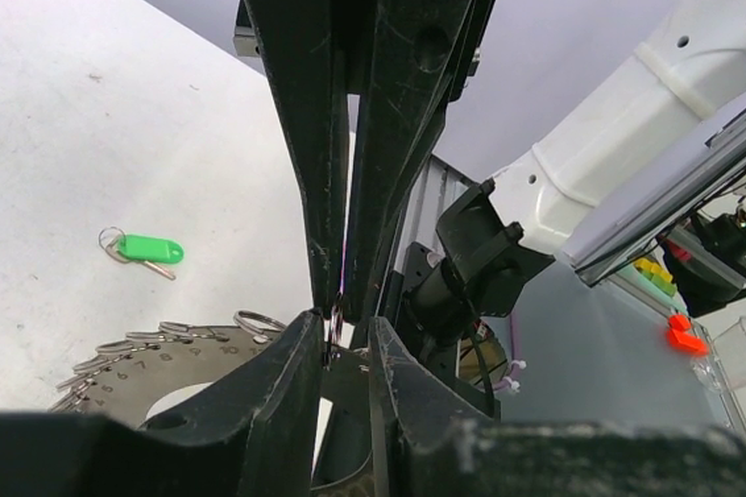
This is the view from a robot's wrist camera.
If we want the gripper closer to the silver key at (110,247), do we nudge it right or left? Return JSON. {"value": "left"}
Does the gripper overshoot the silver key at (110,247) with its fingertips when it advances 20cm in its pointing direction? Return JSON. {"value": true}
Toward which side of the picture must the green key at (136,247) be pushed to come into line with the gripper? Return JSON. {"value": "right"}
